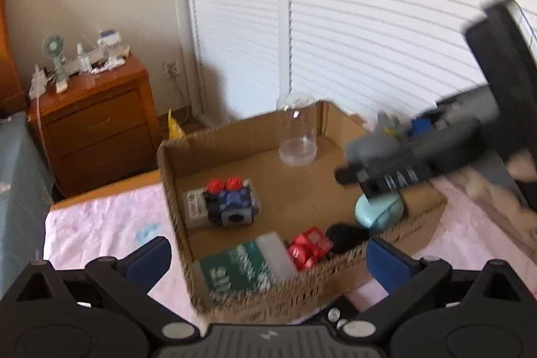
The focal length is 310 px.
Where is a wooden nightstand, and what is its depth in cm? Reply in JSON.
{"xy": [99, 121], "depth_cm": 99.1}
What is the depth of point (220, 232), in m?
0.328
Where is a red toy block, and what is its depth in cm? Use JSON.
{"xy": [310, 249], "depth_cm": 26.8}
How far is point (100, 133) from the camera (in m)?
1.019
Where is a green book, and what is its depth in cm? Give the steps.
Position in the image: (243, 268)
Edges: (205, 287), (286, 253)
Size in the image = √((286 - 205)² + (287 - 253)²) = 88 px
Actual size ≈ 7.5 cm
Distance = focal length × actual size / size in the image = 310 × 7.5 / 88 = 26.4 cm
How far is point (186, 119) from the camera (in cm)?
167.3
